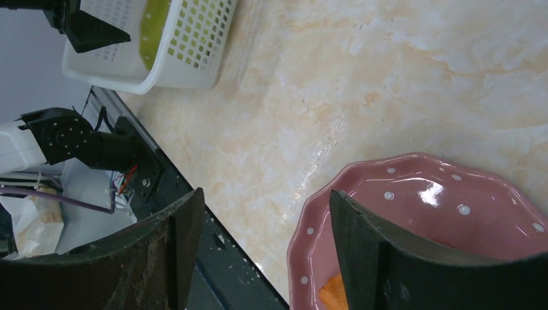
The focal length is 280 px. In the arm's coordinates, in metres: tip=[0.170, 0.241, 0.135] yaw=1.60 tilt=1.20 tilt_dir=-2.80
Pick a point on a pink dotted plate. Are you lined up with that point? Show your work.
Pink dotted plate: at (452, 203)
Going straight down, the gripper lands at: (354, 205)
Offset right in the picture ~ 0.075 m
Offset up in the picture ~ -0.001 m
Picture right, in the arm's axes = (cos(yaw), sin(yaw)) = (cos(1.60), sin(1.60)) = (-0.029, 1.000)
Picture up, in the arm's axes = (-sin(yaw), cos(yaw)) = (-1.000, -0.029)
Move = offset right * picture right + offset up * picture up = 0.075 * (-0.029, 1.000) + (-0.001) * (-1.000, -0.029) = (-0.001, 0.075) m
Target = tip + move = (0.170, 0.241) + (-0.001, 0.075) = (0.169, 0.316) m
Distance to move = sqrt((-0.001)**2 + 0.075**2) = 0.075 m
Lined up (within 0.02 m)? 0.075 >= 0.02, so no
